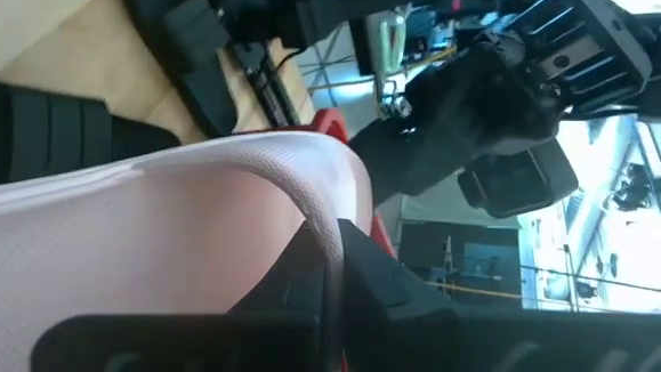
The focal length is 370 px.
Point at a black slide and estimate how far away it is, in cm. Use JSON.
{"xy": [179, 29], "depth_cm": 44.2}
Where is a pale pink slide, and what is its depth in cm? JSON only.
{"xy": [152, 234], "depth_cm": 14.6}
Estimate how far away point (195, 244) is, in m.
0.15
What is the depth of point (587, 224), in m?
3.83
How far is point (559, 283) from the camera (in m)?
3.67
